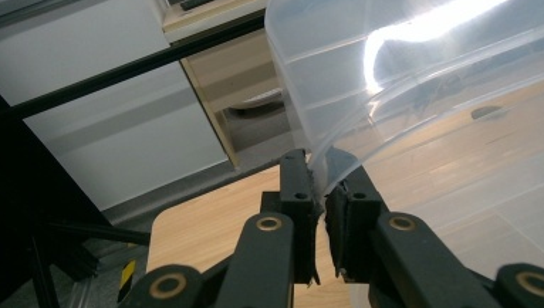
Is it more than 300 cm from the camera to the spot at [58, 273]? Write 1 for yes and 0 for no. 0
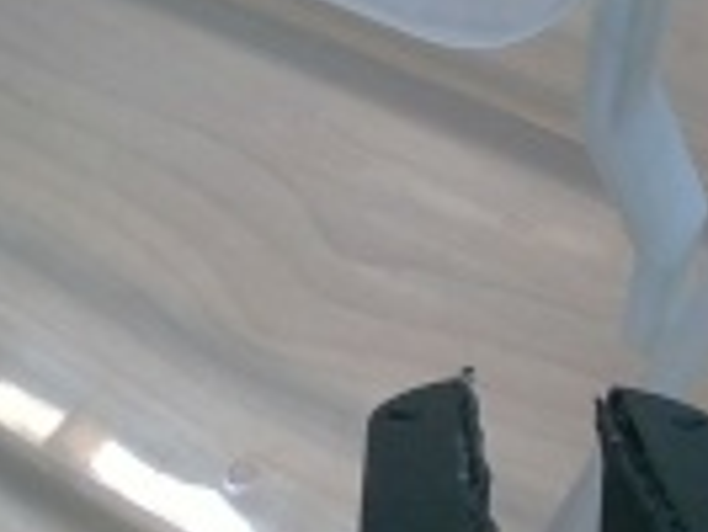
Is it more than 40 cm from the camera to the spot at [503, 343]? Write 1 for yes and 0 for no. 0
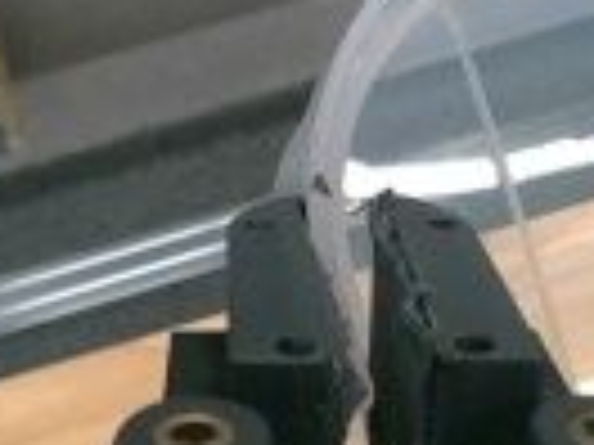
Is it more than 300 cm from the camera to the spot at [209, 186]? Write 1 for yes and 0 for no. 0
